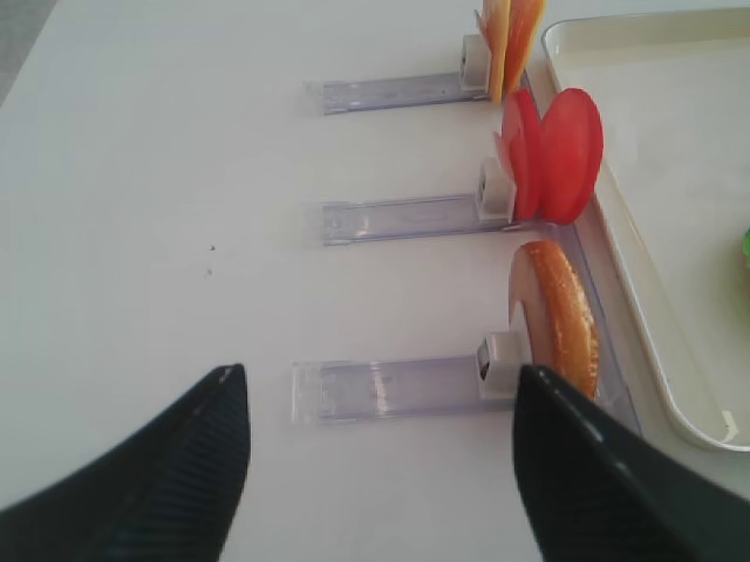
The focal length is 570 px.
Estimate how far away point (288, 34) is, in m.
0.55
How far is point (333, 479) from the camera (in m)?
0.30
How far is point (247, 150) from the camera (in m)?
0.46
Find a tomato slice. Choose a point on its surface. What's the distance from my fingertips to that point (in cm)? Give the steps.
Where the fingertips would meet: pixel (381, 387), depth ≈ 12.1 cm
Tomato slice: pixel (571, 123), depth ≈ 34.0 cm
Ahead = object depth − fingertip depth = 34.0 − 12.1 = 21.9 cm
Right of the fingertips ≈ 11.4 cm
Down from the fingertips ≈ -10.6 cm
Distance = √(ahead² + right² + down²) = √(21.9² + 11.4² + (-10.6)²) = 26.9 cm
